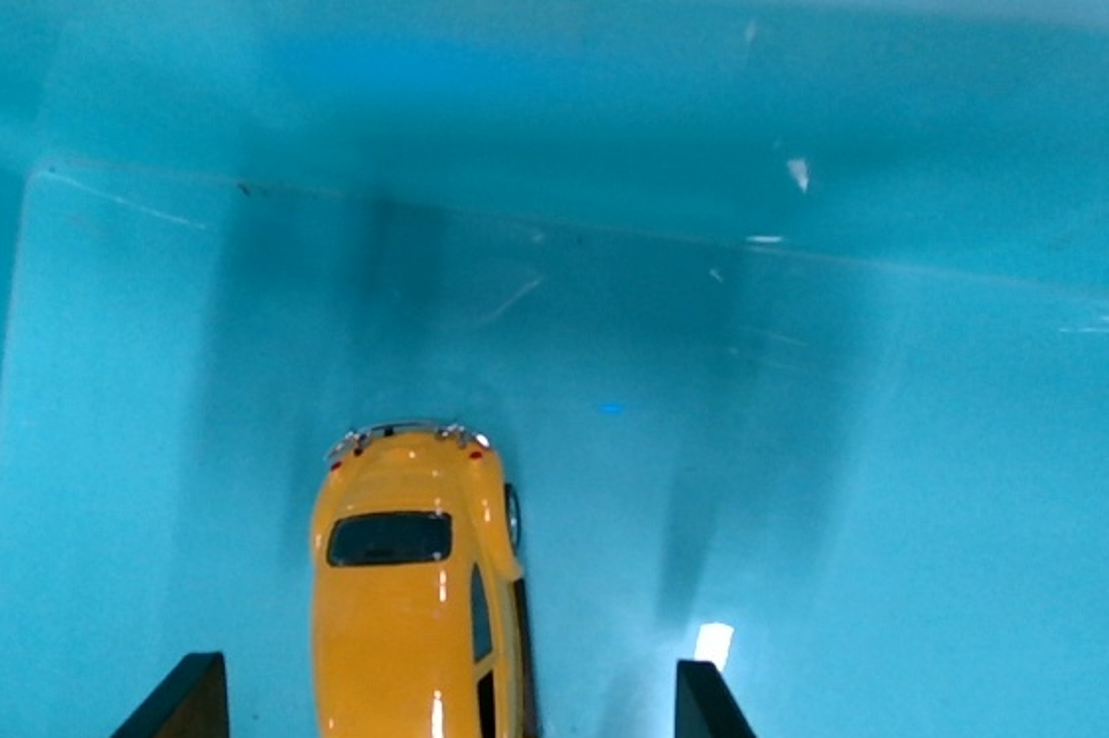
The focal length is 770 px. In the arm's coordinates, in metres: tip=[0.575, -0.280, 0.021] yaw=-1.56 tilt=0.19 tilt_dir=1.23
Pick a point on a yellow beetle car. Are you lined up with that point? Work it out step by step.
Yellow beetle car: at (421, 664)
Going straight down, the gripper lands at: (457, 675)
Gap right in the image ≈ -0.003 m
Gap up in the image ≈ 0.008 m
Image right, in the arm's axes = (cos(yaw), sin(yaw)) = (cos(-1.56), sin(-1.56)) = (0.011, -1.000)
Image up, in the arm's axes = (-sin(yaw), cos(yaw)) = (1.000, 0.011)
Move = gap right * image right + gap up * image up = -0.003 * (0.011, -1.000) + 0.008 * (1.000, 0.011) = (0.008, 0.003) m
Target = tip + move = (0.575, -0.280) + (0.008, 0.003) = (0.583, -0.277) m
Length of the move = sqrt(0.008^2 + 0.003^2) = 0.009 m
Lined up (within 0.02 m)? 0.009 < 0.02, so yes
